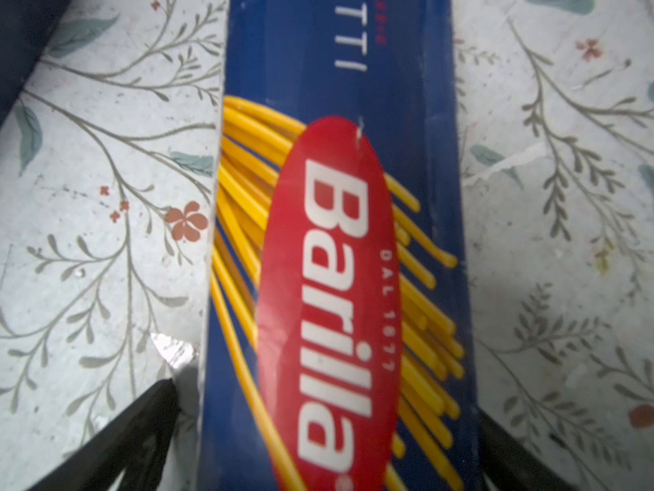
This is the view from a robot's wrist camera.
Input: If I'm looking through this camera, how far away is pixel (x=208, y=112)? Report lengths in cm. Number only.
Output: 10.5
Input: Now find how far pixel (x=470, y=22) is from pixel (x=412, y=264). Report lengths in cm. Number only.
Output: 11.3
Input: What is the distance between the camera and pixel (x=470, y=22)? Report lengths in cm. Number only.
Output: 11.9
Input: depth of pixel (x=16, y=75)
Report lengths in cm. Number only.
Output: 9.4
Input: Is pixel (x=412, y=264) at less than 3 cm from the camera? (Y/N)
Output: N
